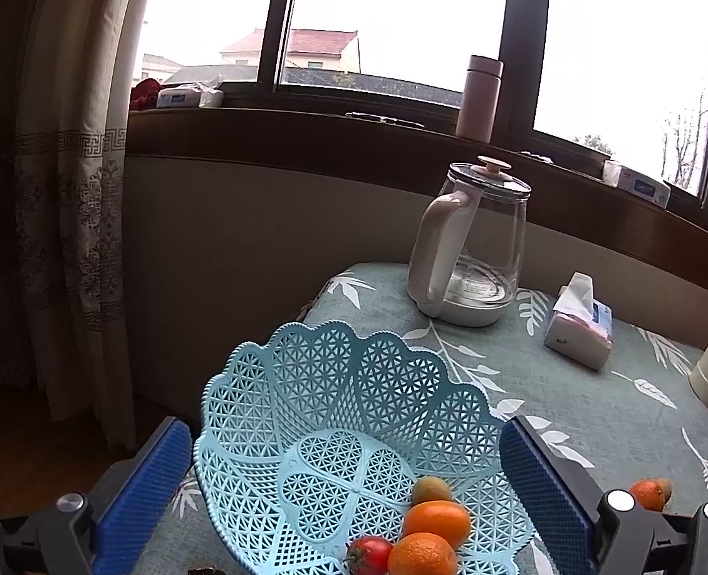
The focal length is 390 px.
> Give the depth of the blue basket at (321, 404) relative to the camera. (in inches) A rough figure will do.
11
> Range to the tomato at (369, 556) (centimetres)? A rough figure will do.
17
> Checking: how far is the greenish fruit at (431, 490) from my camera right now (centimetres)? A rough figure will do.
23
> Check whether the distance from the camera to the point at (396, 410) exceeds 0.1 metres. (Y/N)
Y.
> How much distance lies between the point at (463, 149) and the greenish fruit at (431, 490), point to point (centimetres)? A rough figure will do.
57
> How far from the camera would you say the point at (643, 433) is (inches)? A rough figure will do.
13
